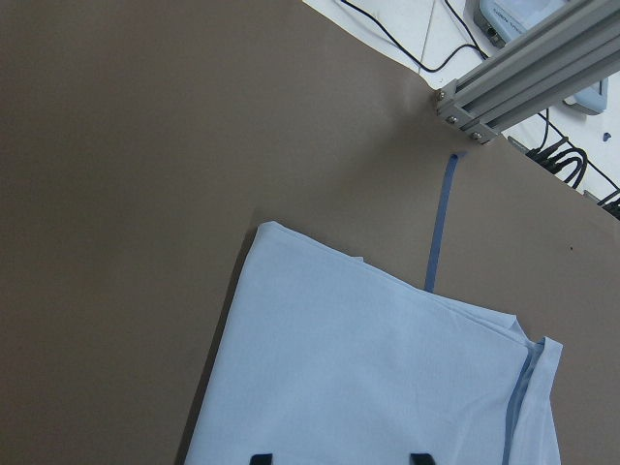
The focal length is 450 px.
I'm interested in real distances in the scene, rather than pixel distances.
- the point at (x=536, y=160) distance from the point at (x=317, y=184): 0.39 meters
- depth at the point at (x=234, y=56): 0.35 meters
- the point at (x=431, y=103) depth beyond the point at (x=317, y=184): 0.08 meters
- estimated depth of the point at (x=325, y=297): 0.34 meters
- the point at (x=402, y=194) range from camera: 0.40 meters
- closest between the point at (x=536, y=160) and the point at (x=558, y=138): the point at (x=536, y=160)
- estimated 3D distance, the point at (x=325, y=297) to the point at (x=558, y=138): 0.59 meters
